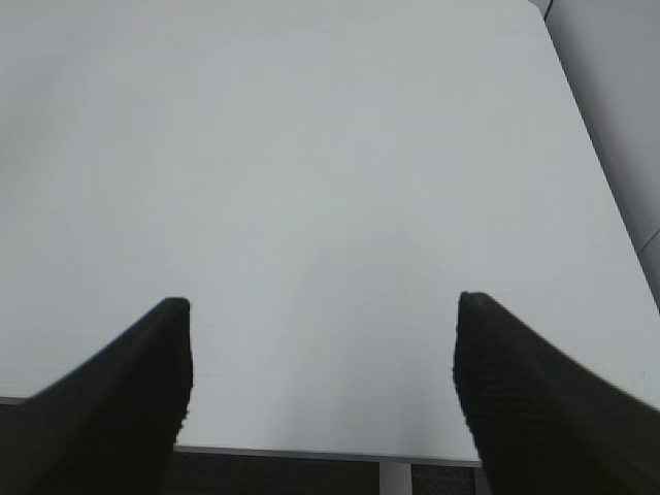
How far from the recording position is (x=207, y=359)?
14.45 inches

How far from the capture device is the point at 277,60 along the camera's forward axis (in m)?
0.58

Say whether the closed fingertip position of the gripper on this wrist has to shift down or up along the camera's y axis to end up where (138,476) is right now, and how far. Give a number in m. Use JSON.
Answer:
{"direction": "down", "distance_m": 0.018}

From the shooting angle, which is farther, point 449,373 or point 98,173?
point 98,173

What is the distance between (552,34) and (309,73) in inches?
14.51

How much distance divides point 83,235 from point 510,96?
458 millimetres

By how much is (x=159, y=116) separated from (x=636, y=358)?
477 mm

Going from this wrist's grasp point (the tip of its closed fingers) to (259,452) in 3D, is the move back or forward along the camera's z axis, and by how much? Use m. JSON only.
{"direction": "forward", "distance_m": 0.215}

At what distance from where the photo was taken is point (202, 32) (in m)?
0.61

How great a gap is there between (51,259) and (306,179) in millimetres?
224

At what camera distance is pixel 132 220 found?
436 millimetres

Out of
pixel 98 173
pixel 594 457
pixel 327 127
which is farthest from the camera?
pixel 327 127

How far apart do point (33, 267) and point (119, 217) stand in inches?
2.95

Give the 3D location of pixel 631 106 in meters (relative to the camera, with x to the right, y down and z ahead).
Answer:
(0.311, -0.126, 0.530)

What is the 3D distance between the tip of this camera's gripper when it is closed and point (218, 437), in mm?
254

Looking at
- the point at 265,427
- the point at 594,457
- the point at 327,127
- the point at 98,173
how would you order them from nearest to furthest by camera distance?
the point at 594,457
the point at 265,427
the point at 98,173
the point at 327,127

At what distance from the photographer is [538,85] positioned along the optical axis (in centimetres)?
58.3

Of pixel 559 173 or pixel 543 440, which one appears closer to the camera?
pixel 543 440

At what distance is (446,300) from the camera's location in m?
0.41

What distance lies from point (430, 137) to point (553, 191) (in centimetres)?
12.9

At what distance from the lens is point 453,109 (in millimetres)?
549

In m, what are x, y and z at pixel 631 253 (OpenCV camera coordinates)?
(0.262, 0.022, 0.447)

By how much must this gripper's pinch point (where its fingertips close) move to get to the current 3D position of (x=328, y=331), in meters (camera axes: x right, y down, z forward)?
(-0.002, 0.053, 0.264)

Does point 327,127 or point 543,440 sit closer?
point 543,440

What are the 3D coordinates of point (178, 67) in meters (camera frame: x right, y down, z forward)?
(-0.170, -0.178, 0.564)

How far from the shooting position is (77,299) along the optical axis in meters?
0.39

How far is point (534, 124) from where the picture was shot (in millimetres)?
542
